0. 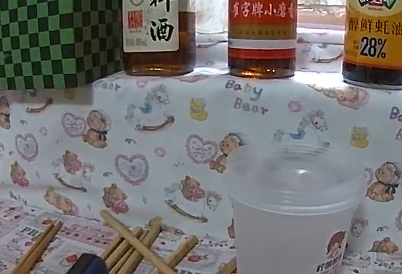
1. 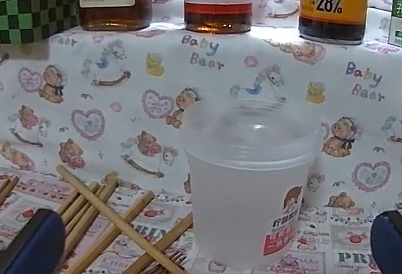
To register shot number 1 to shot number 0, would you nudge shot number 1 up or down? Down.
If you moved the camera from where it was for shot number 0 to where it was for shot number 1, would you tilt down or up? Down.
